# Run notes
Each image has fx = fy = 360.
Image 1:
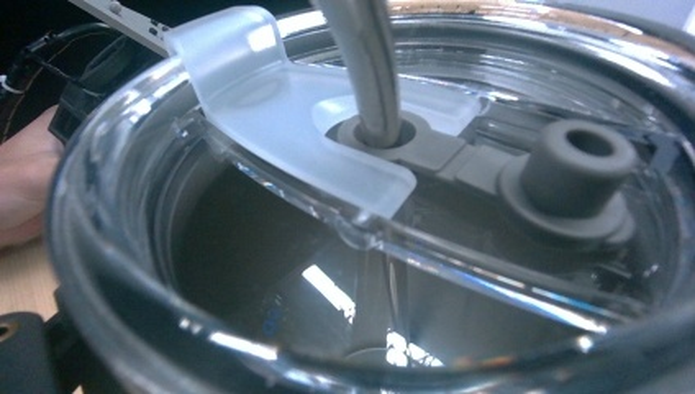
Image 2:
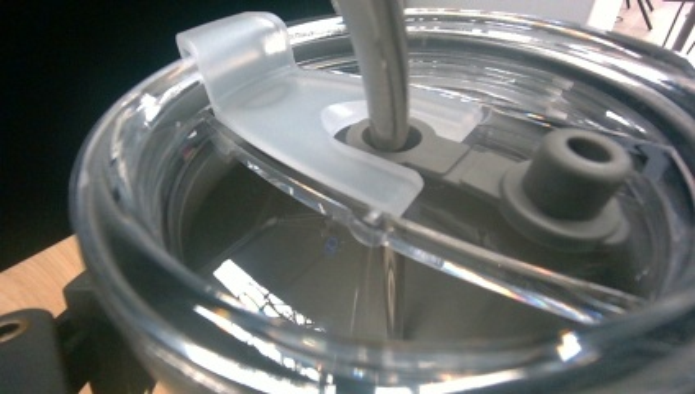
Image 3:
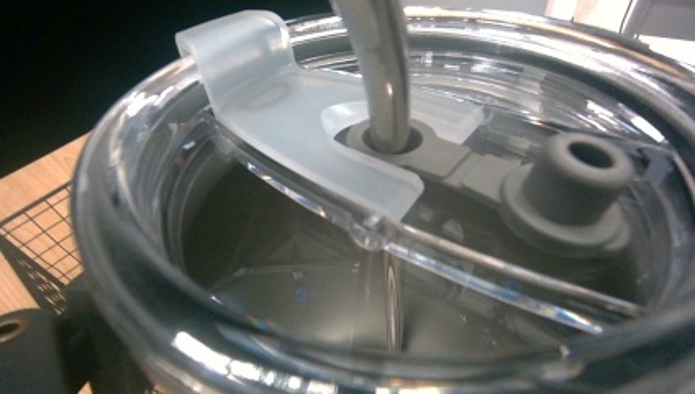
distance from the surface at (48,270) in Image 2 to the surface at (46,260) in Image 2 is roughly 2.1 cm
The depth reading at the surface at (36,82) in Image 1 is 22.5 cm.
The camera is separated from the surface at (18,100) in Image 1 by 22.9 cm.
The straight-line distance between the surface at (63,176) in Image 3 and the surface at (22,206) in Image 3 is 4.6 cm.
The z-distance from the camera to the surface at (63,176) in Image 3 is 38.6 cm.
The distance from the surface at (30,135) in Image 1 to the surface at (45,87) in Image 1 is 3.5 cm.
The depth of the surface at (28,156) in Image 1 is 20.8 cm.
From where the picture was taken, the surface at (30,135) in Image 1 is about 21.6 cm away.
